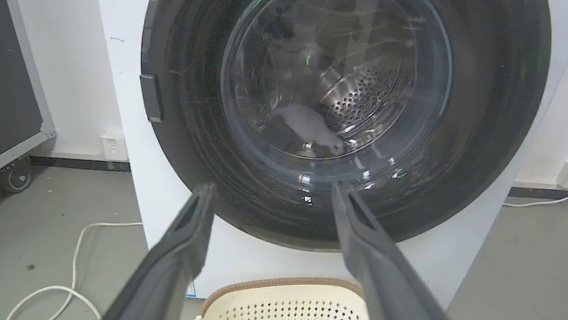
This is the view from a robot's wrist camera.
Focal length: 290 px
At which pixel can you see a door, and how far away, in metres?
x=495, y=83, 0.347 metres

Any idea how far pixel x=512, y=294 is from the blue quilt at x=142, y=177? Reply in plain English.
This image doesn't seem to have a blue quilt in it.

